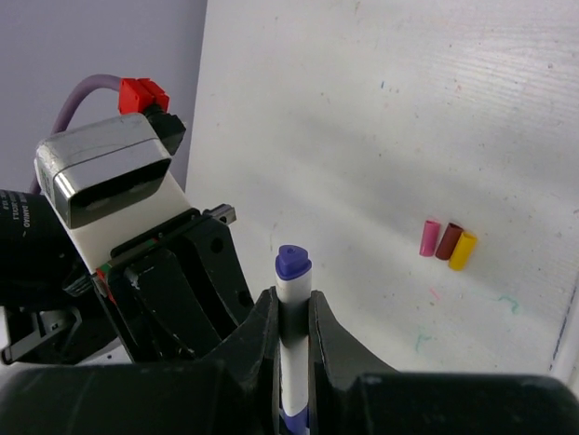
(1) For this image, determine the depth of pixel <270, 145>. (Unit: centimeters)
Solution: 47.4 cm
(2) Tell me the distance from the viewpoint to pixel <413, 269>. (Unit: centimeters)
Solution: 33.2 cm
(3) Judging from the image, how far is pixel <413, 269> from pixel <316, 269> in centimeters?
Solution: 13.1 cm
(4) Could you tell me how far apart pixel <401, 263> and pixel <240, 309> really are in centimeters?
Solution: 20.2 cm
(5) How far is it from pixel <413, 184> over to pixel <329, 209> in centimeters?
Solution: 10.7 cm
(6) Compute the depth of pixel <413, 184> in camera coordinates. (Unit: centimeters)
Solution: 32.4 cm
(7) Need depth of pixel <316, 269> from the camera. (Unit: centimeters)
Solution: 43.2 cm
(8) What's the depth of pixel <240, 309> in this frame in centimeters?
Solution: 18.7 cm
